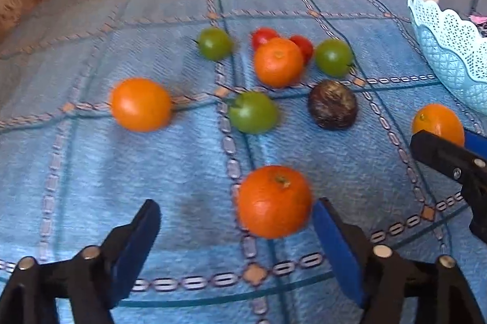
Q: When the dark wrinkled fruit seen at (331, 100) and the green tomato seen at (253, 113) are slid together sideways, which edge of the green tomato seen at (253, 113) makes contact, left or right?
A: right
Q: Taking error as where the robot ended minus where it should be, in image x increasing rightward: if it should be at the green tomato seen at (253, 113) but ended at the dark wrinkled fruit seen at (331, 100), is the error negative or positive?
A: positive
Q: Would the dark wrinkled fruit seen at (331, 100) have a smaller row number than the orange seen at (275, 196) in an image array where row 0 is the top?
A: yes
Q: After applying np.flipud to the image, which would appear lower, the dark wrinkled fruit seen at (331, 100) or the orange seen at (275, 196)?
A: the dark wrinkled fruit
